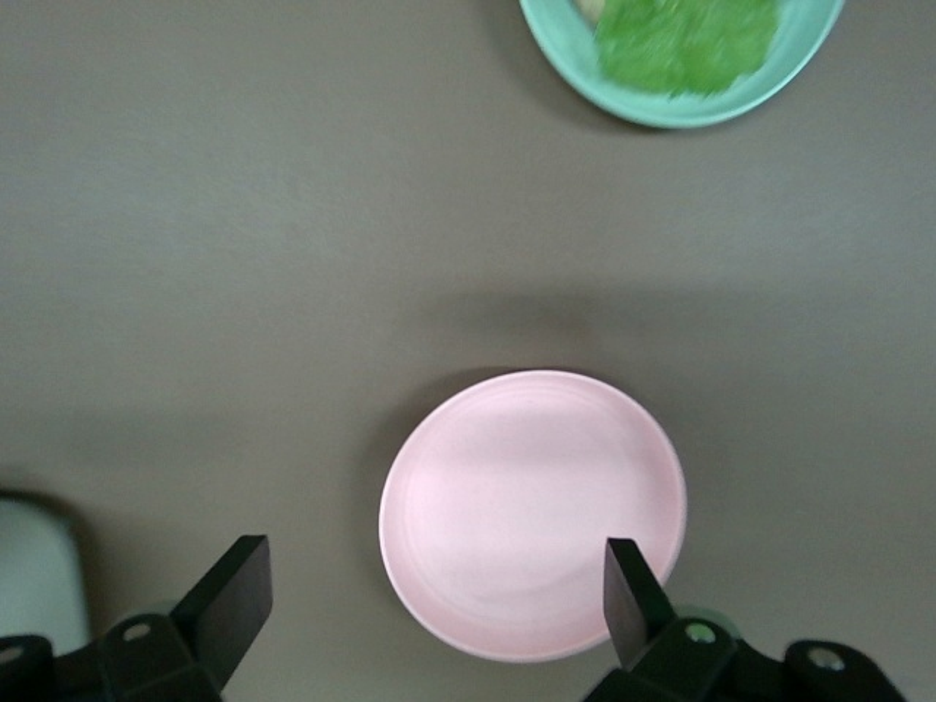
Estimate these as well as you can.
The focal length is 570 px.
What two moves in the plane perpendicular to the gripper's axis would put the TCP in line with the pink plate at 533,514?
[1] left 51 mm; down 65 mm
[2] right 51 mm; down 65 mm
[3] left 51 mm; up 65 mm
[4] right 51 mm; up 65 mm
[2] right 51 mm; down 65 mm

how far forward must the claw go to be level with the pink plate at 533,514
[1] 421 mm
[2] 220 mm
[2] 220 mm

